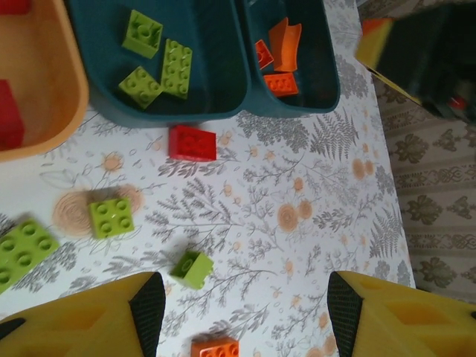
If the left side of the image is trimmed away right up to the gripper, is the lime square brick near column 144, row 31 removed?
Options: no | yes
=> yes
If a vertical crop line were drawn between the red lego near column 190, row 144 and the green square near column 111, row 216, which side, left or right, should you keep to retain the green square?
Options: left | right
=> left
If a right-to-left scan line sweeps across the photo, does it pass the gripper before or after the green square?
Options: after | before
=> before
Scanning the photo bottom row first and moving up, which gets encountered later, the lime square brick near column 144, row 31 or the green square?
Options: the green square | the lime square brick
=> the lime square brick
